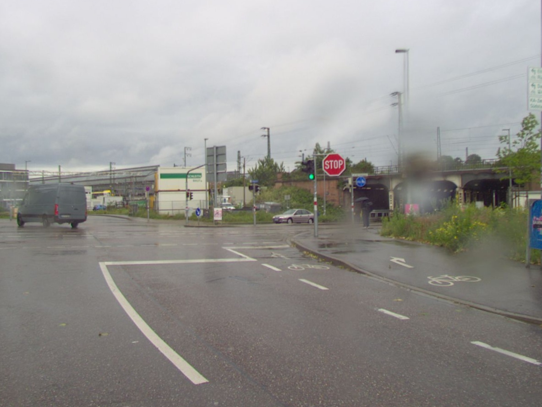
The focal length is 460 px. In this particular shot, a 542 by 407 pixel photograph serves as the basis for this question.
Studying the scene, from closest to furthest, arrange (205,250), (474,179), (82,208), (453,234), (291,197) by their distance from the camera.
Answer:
(453,234) < (205,250) < (82,208) < (474,179) < (291,197)

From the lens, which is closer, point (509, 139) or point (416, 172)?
point (509, 139)

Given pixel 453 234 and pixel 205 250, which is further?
pixel 205 250

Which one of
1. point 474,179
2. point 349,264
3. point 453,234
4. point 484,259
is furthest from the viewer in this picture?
point 474,179

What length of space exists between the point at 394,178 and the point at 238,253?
46.8m

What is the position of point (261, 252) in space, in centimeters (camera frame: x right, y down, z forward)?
(-30, 136, 1315)

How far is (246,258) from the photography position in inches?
448

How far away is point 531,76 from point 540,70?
217mm

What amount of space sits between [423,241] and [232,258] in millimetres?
6301

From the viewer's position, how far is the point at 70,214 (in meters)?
25.1

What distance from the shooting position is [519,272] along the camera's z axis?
9676mm

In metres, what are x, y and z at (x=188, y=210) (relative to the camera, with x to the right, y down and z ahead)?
(-8.75, 0.71, 47.37)

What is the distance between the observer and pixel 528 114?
2328 cm

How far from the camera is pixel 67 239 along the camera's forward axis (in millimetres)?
25097

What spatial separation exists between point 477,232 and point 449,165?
43.5m

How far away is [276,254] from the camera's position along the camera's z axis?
494 inches

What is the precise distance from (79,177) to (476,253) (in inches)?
2099

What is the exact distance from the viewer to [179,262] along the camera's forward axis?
10598mm

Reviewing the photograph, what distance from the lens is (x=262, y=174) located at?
262 feet

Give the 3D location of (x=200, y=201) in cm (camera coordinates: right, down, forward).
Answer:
(-864, -29, 5538)

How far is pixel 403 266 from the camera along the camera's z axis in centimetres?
974

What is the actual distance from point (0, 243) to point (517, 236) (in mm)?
15911

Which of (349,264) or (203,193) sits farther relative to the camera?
(203,193)
